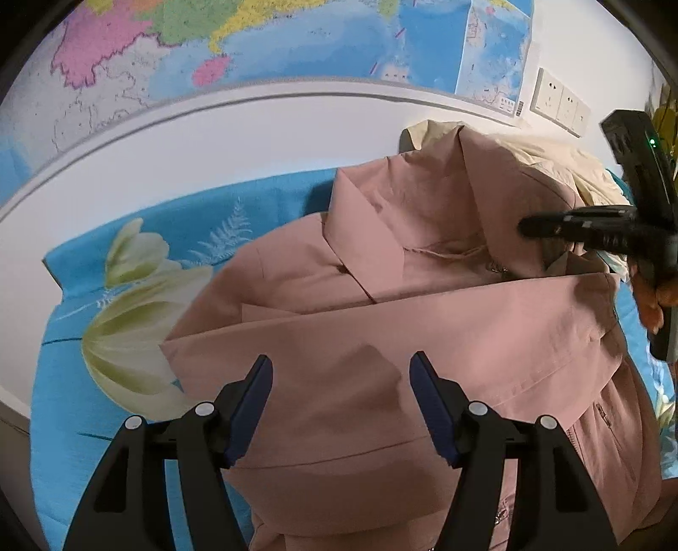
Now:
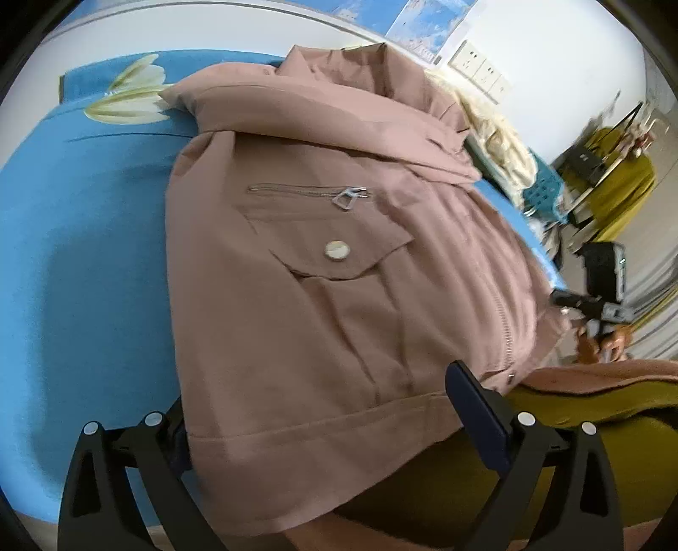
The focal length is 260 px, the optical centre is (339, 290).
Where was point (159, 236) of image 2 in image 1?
out of view
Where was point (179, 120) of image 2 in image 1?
hidden
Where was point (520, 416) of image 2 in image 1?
on the gripper
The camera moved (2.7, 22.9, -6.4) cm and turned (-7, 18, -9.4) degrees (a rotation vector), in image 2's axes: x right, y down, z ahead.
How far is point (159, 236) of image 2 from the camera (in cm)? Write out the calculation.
Same point in image 1: out of view, so can't triangulate
Depth ≈ 12.4 cm
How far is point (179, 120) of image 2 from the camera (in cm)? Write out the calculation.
Same point in image 1: hidden, so can't triangulate
Depth ≈ 18.9 cm
